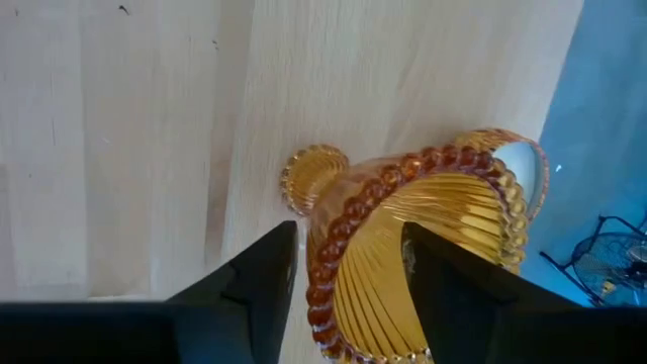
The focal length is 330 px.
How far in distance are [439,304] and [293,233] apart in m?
0.043

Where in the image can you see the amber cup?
[376,258]

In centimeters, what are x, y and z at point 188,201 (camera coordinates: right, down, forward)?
(-11.8, 1.9, 28.9)

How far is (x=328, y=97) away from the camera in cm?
15.7

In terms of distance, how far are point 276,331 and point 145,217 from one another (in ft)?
0.800

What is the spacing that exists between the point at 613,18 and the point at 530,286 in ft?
6.915

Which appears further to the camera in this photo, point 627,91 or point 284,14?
point 627,91

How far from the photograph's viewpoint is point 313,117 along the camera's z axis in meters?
0.157

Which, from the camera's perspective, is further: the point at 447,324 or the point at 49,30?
the point at 49,30

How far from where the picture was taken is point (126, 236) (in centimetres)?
27.8

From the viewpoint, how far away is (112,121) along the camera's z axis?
0.251 meters

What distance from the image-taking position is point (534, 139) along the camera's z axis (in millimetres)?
218

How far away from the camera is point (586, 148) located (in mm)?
1697

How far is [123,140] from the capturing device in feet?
0.844

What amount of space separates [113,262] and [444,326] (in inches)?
11.50

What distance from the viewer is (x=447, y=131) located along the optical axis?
0.626 feet

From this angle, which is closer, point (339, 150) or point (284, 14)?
point (284, 14)

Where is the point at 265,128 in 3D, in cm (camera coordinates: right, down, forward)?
(-2.6, -2.4, 15.1)
